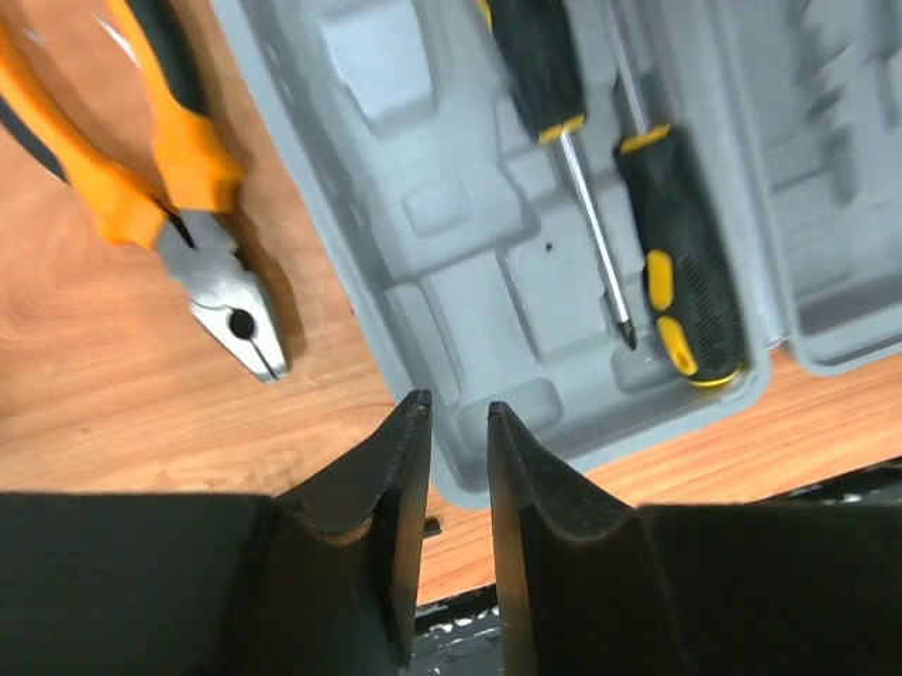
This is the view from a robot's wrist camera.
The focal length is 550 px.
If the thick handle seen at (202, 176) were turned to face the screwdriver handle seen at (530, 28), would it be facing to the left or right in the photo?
right
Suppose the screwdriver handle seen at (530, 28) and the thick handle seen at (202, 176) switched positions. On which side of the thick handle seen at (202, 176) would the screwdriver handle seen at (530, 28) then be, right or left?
left
